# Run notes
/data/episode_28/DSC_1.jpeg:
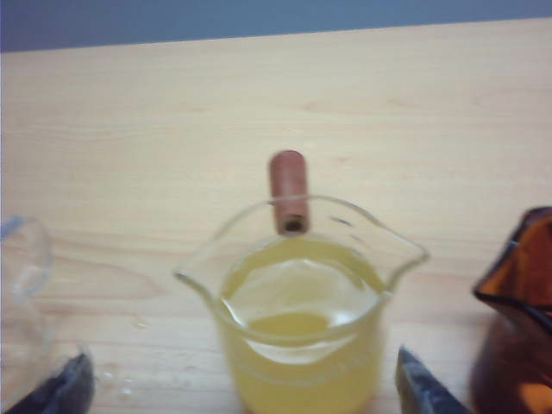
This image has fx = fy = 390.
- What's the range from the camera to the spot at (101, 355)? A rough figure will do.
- 6 inches.
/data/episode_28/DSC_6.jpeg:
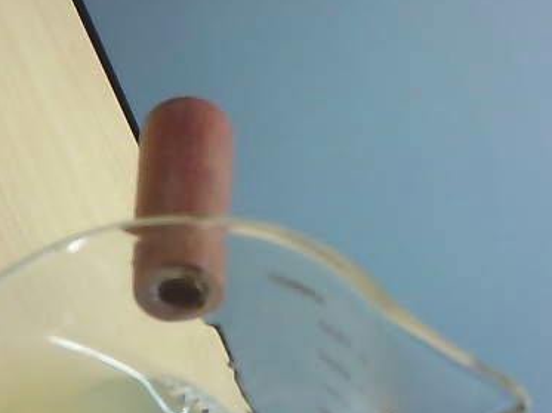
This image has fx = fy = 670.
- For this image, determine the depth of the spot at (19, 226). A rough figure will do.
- 16 inches.
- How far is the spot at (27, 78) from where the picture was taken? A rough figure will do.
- 19 inches.
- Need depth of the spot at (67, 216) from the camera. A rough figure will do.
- 18 inches.
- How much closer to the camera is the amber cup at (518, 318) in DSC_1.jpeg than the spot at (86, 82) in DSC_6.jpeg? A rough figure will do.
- 17 inches.
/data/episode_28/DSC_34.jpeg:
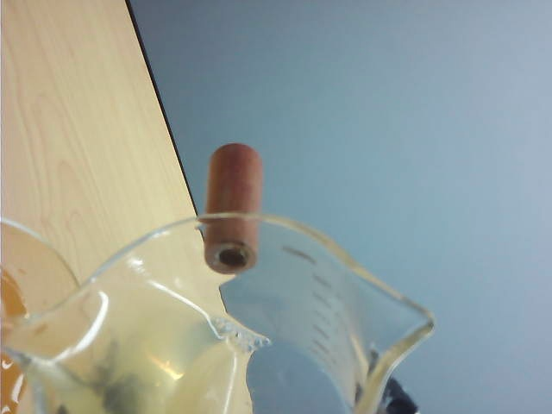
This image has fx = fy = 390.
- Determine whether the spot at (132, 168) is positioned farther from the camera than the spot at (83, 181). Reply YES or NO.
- YES.
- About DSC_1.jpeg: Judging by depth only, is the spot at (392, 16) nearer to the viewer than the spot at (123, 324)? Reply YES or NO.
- NO.
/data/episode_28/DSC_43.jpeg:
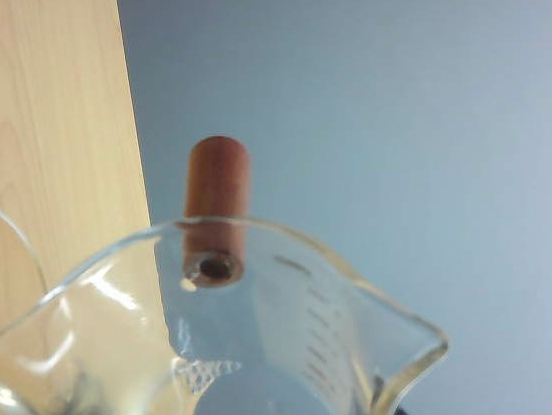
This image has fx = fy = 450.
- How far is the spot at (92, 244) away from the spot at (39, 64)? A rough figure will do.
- 7 inches.
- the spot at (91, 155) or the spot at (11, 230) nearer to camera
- The spot at (11, 230).
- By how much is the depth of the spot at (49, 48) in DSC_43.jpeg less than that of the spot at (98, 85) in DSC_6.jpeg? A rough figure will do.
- 5 inches.
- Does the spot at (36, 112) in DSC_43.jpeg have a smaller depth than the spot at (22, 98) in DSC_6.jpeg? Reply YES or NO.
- YES.
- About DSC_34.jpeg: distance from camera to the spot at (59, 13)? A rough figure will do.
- 17 inches.
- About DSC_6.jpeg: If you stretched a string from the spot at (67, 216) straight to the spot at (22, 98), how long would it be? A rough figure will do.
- 3 inches.
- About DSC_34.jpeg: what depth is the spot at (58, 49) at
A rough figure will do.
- 16 inches.
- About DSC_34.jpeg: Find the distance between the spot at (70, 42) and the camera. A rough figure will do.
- 17 inches.
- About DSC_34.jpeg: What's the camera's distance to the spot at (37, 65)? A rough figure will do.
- 15 inches.
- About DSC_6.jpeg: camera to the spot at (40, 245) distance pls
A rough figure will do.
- 17 inches.
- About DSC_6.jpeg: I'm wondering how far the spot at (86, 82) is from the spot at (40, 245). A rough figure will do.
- 6 inches.
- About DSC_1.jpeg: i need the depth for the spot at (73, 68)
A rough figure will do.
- 18 inches.
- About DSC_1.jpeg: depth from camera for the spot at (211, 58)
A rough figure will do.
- 17 inches.
